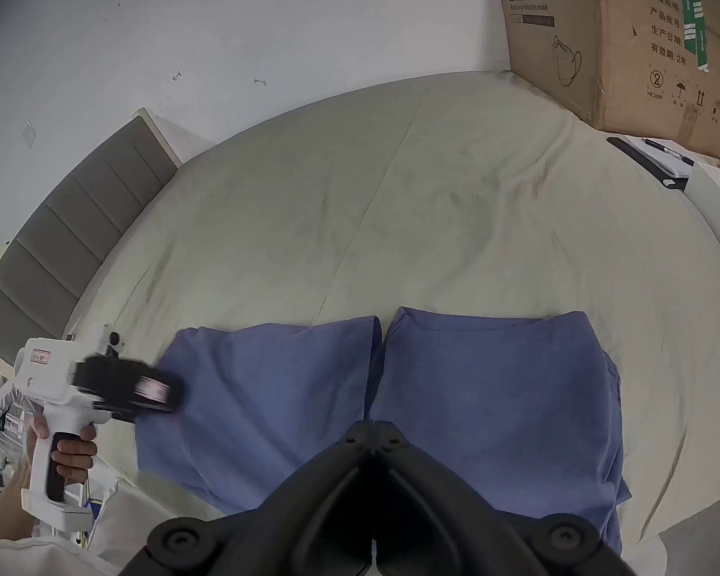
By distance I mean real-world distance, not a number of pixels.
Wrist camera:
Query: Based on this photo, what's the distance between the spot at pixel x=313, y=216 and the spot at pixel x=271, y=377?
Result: 22.9cm
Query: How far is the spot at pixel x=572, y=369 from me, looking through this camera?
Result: 14.1cm
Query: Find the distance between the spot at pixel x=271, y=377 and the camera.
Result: 22.3cm
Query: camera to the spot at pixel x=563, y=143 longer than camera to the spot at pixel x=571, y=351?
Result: yes
